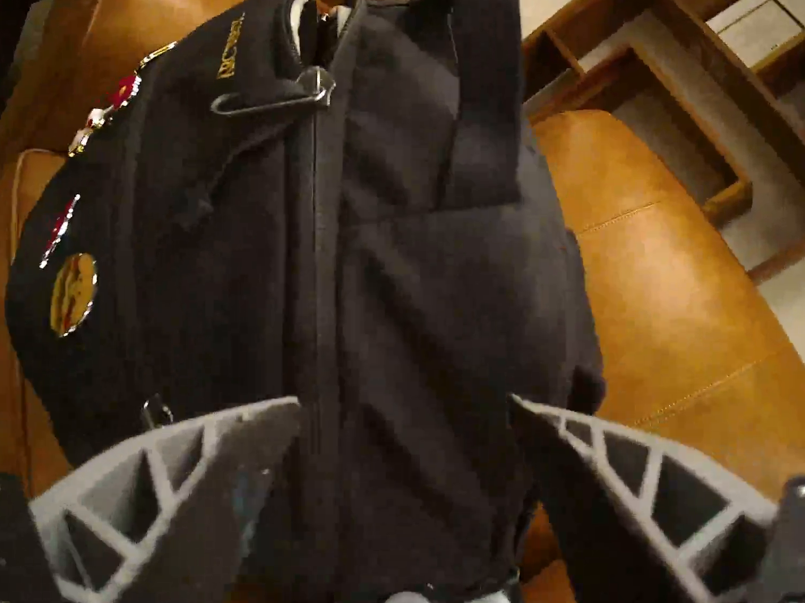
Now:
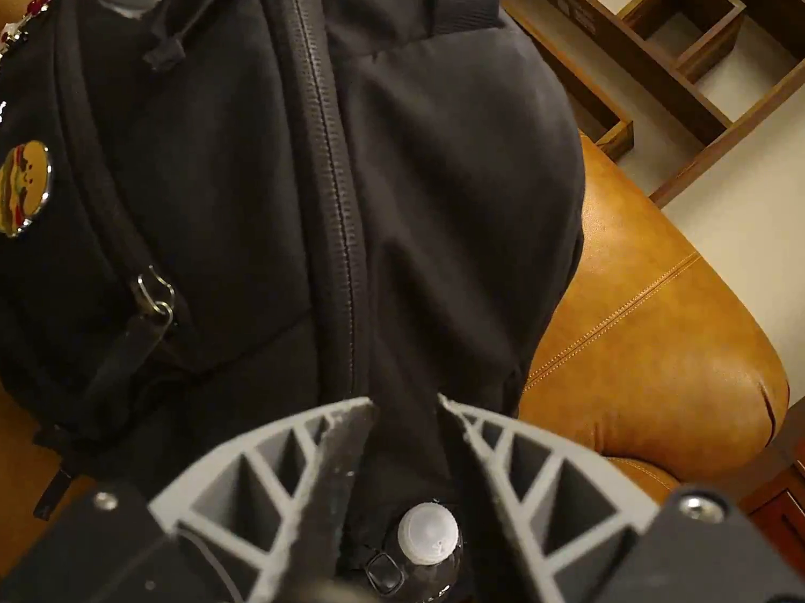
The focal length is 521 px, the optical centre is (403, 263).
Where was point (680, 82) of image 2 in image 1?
out of view
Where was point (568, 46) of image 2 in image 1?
[696, 93]
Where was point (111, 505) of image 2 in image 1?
on the gripper
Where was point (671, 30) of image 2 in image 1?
out of view
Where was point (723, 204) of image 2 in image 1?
out of view
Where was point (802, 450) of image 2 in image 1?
out of view
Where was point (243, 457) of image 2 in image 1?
on the gripper
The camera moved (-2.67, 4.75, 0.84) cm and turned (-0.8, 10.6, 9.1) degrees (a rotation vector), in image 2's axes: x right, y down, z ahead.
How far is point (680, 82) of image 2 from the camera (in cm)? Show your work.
Same point in image 1: out of view, so can't triangulate
Estimated depth ≈ 146.3 cm
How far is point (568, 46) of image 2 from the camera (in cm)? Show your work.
Same point in image 1: (696, 93)
Lens distortion: too large to triangulate
Estimated depth ≈ 185.0 cm
